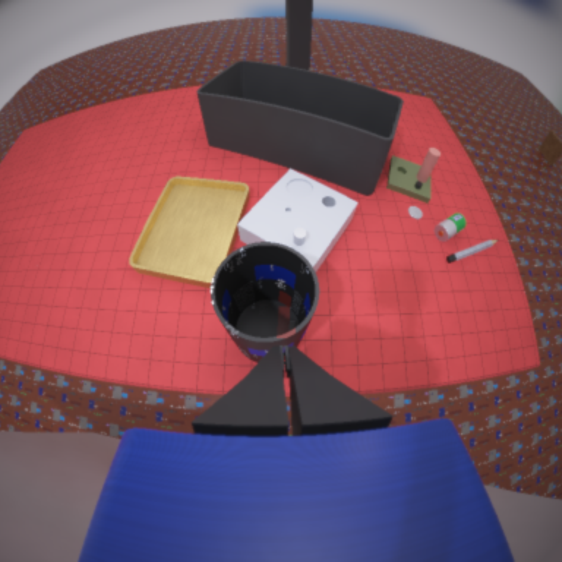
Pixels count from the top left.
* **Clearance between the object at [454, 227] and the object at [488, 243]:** 19 millimetres
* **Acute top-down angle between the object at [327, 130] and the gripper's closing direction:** 27°
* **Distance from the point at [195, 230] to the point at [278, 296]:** 146 millimetres
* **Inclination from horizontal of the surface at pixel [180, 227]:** 0°
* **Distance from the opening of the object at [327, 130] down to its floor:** 100 millimetres
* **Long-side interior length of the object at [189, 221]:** 145 millimetres
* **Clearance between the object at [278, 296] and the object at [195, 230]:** 41 millimetres
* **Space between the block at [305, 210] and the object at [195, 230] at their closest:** 6 millimetres
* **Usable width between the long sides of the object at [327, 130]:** 128 millimetres
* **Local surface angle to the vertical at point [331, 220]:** 90°
